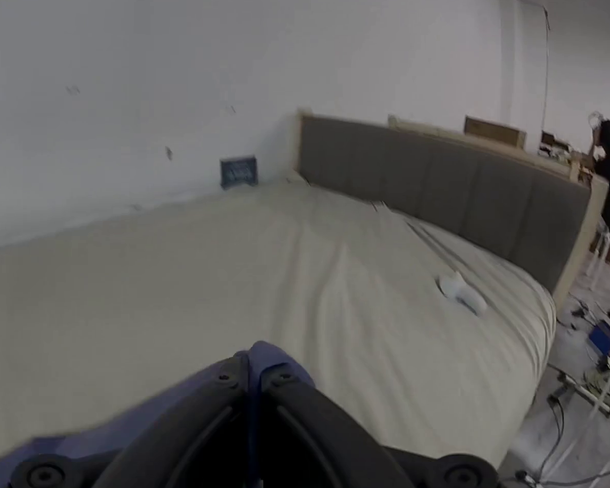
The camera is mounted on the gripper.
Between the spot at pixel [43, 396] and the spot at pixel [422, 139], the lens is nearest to the spot at pixel [43, 396].
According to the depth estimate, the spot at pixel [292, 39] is 114.7 centimetres from the camera.
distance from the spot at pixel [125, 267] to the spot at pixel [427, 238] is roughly 77.6 centimetres
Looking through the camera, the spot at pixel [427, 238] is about 78.1 centimetres away.
